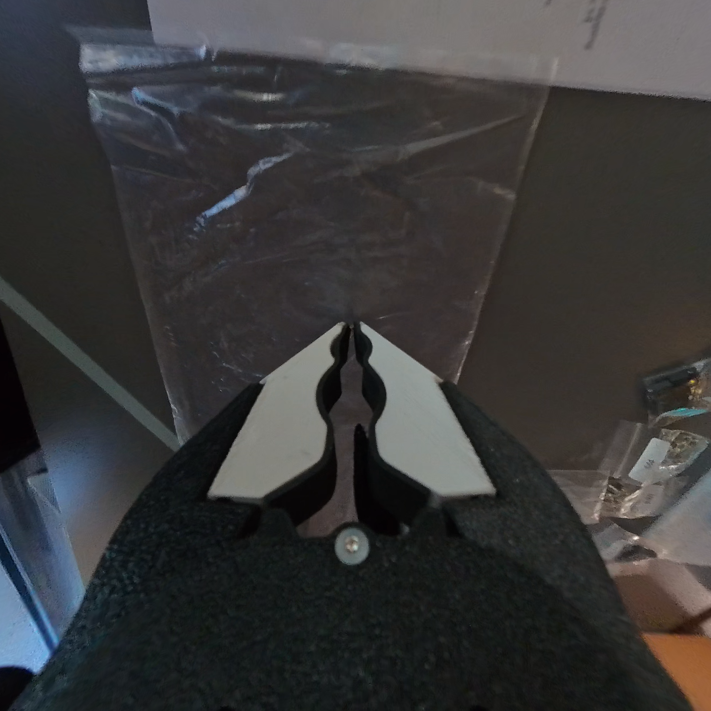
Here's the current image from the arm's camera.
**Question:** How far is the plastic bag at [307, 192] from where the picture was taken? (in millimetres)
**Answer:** 132 mm.

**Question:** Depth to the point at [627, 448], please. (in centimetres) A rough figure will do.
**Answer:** 19 cm.

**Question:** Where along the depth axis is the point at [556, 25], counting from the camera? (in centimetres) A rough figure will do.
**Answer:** 10 cm.

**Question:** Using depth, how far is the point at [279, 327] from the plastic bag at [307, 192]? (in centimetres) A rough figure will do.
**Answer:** 7 cm.

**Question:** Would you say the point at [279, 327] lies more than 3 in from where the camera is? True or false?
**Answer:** True.

